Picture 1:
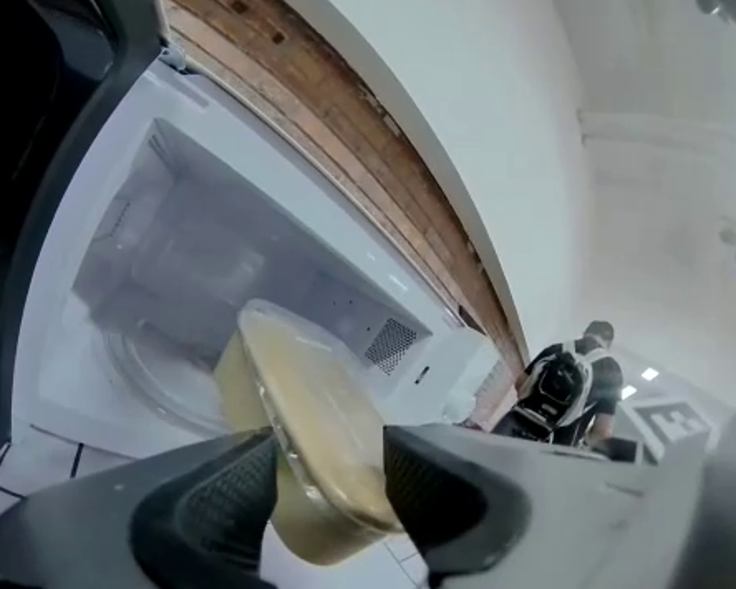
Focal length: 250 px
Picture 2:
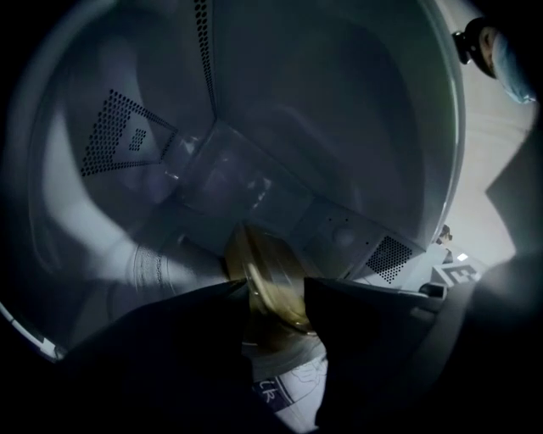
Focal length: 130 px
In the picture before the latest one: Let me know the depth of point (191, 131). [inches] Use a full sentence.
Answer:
Seen from the camera, point (191, 131) lies at a depth of 3.5in.
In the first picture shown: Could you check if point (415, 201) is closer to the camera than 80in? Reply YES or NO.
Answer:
YES
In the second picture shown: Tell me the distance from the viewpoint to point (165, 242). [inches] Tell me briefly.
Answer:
Point (165, 242) lies at roughly 4.8in from the camera.
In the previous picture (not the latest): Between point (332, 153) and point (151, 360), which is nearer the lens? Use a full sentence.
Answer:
When point (151, 360) and point (332, 153) are compared by distance to the camera, the closer is point (151, 360).
